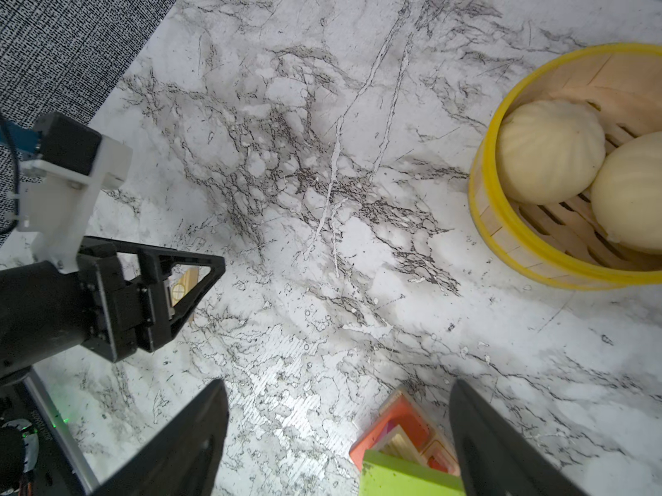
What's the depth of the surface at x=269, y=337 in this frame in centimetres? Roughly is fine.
Around 29 cm.
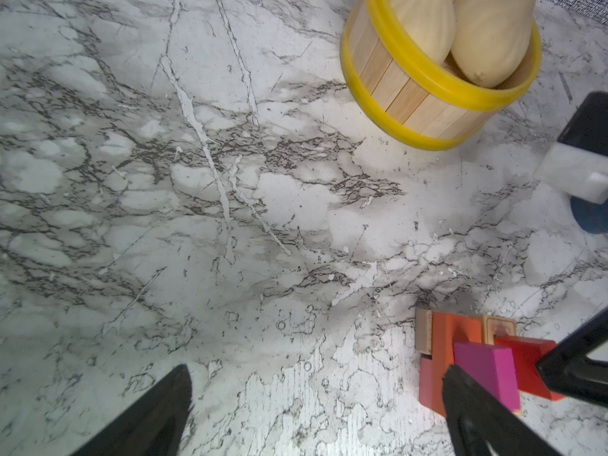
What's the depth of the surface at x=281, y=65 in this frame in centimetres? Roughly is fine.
Around 23 cm.
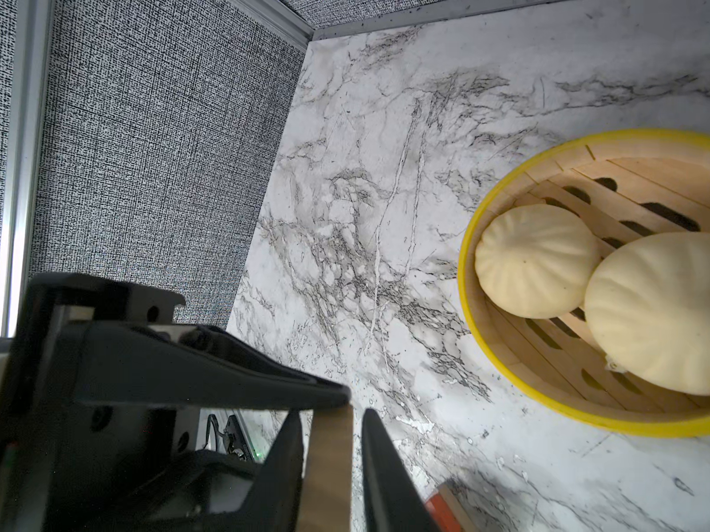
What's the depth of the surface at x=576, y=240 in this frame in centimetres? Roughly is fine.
Around 20 cm.
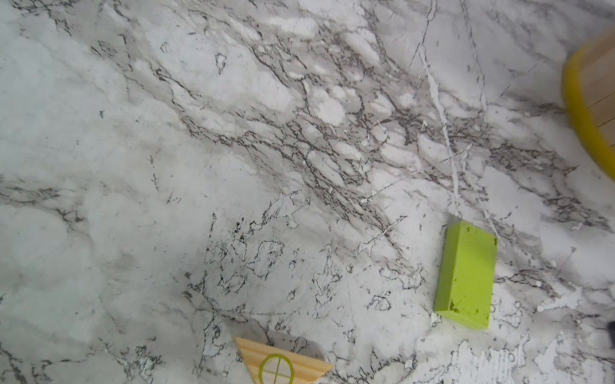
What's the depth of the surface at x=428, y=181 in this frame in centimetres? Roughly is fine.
Around 26 cm.
